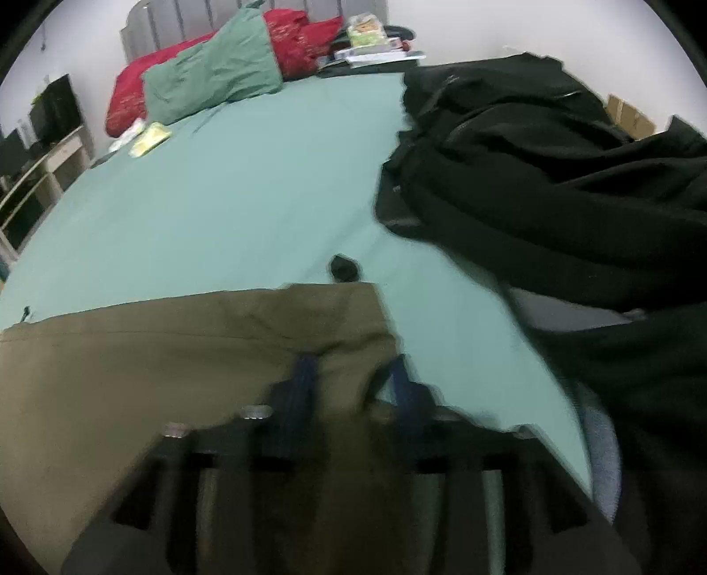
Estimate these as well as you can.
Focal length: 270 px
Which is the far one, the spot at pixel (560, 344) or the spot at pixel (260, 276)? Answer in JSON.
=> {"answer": "spot at pixel (260, 276)"}
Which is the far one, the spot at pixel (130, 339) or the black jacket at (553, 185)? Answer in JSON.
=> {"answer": "spot at pixel (130, 339)"}
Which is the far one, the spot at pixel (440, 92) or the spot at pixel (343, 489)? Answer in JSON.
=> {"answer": "spot at pixel (440, 92)"}
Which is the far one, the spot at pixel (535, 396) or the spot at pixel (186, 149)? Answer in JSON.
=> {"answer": "spot at pixel (186, 149)"}
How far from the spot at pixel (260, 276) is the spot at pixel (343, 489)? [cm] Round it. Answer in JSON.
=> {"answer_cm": 14}
